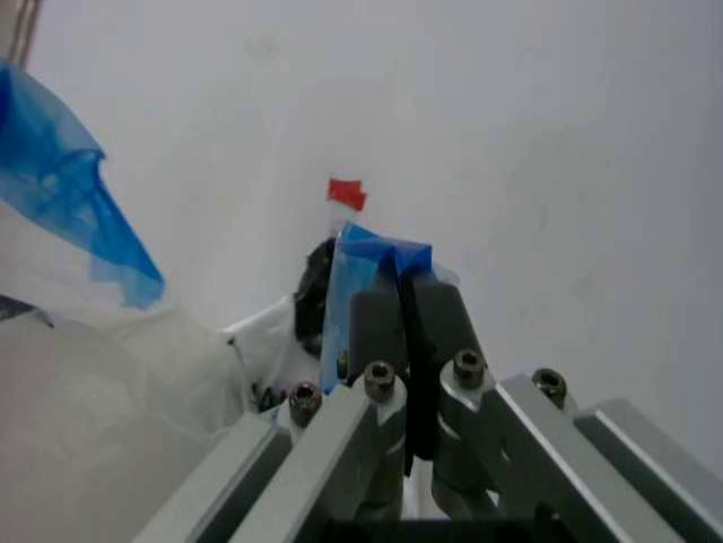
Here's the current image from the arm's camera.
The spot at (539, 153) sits 0.457 m from the camera.
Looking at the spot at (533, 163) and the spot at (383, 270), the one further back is the spot at (533, 163).
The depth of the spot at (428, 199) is 0.492 m.
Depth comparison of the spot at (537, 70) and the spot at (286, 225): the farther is the spot at (286, 225).
